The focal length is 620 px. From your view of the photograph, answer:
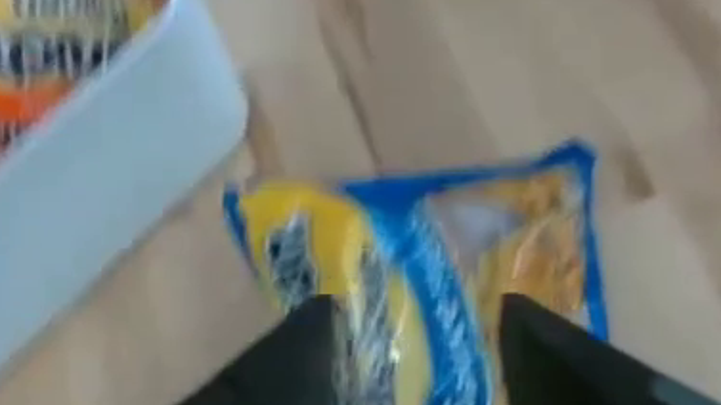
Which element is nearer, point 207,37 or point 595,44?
point 207,37

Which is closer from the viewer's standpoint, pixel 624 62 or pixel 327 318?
pixel 327 318

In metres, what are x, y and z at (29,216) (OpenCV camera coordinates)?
(-0.096, 0.004, 0.181)

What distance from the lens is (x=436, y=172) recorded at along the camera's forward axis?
0.227 meters

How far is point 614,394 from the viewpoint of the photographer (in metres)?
0.069

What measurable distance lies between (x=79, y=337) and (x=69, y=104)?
10.3 cm

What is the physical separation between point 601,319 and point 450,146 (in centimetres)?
8.0

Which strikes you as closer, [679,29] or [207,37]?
[207,37]

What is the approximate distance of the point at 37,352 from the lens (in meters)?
0.230

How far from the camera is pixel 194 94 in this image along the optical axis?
0.201 metres

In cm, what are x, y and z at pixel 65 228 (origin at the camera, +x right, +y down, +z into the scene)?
(-9.3, 0.8, 19.8)

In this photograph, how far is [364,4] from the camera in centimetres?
25.9

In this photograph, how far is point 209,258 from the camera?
0.231 metres

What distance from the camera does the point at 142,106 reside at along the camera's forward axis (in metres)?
0.185

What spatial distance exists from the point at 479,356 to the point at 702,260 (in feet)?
0.266

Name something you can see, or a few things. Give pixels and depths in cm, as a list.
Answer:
- blue-edged Maruchan packet [423, 331]: 17.8 cm

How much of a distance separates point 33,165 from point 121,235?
0.062 metres

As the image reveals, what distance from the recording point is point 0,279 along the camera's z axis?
7.50 inches
